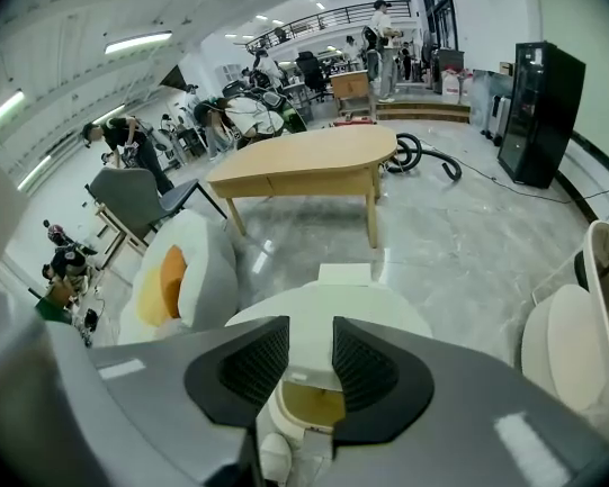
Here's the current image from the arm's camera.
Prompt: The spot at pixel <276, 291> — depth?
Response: approximately 78.9 cm

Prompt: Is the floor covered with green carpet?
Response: No, the floor is a shiny grey surface.

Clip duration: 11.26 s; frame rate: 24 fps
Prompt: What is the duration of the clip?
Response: The clip lasts 11.26 s.

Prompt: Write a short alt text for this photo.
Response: A wide-angle view past a gripper's jaws shows a busy indoor workspace with furniture and several people.

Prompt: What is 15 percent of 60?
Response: 9

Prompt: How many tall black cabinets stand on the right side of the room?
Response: One

